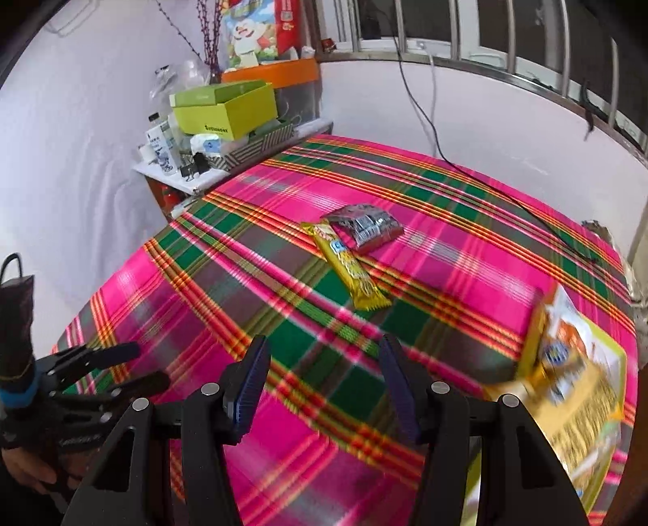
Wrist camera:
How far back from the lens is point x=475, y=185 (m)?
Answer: 0.352 m.
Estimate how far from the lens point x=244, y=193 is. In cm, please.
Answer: Close to 38.4 cm.
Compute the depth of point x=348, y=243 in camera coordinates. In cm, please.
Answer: About 28.1 cm from the camera.
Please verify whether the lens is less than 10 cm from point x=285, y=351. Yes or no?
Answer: no
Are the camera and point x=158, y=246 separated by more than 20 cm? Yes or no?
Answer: yes
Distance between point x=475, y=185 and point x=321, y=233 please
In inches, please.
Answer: Straight line: 11.8 in.
